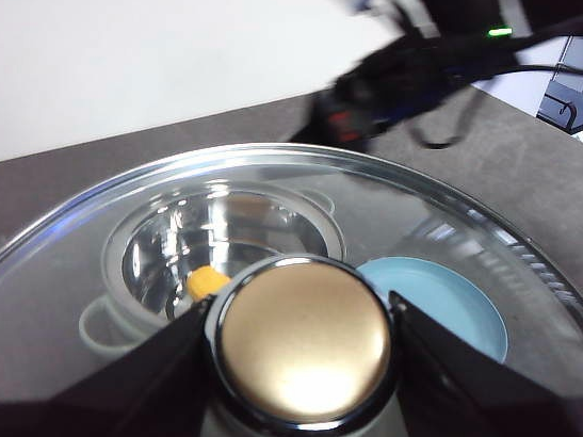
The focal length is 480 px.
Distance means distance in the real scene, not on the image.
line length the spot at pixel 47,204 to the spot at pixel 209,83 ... 38.5 centimetres
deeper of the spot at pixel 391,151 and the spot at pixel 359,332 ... the spot at pixel 391,151
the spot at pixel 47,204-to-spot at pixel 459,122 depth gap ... 26.7 centimetres
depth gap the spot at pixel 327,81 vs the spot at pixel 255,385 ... 101.9 centimetres
